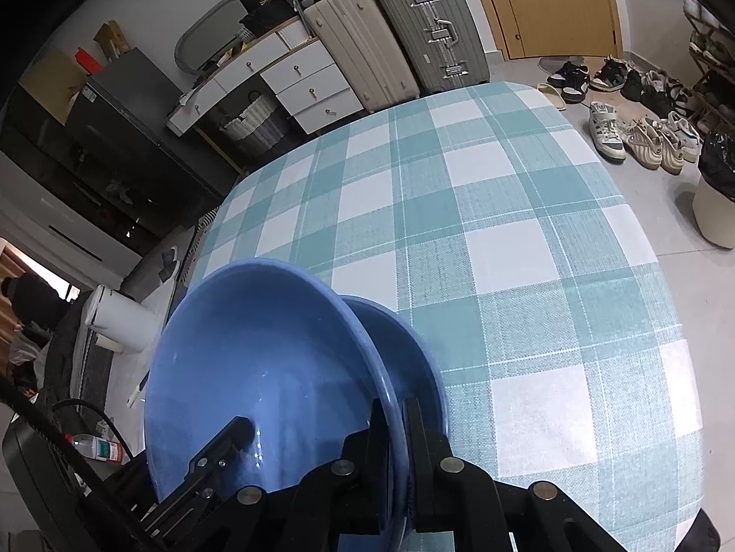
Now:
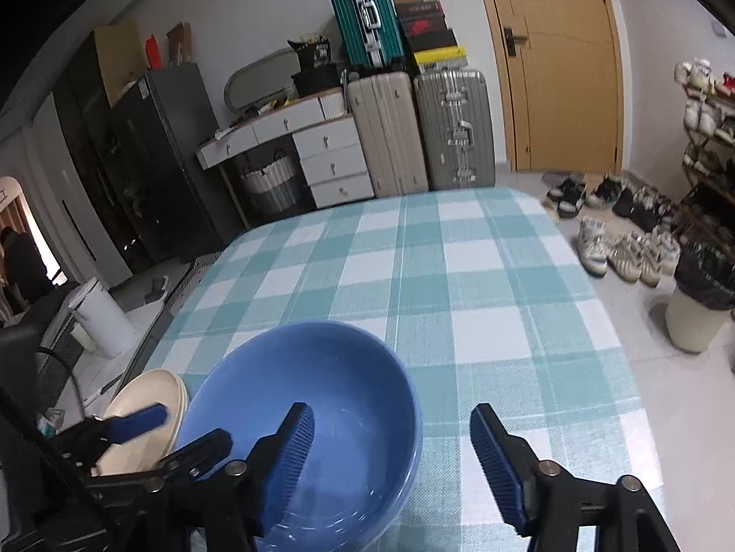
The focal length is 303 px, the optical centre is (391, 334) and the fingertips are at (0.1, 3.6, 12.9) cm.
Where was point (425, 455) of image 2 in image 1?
[456, 405]
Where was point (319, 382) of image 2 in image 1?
[324, 342]
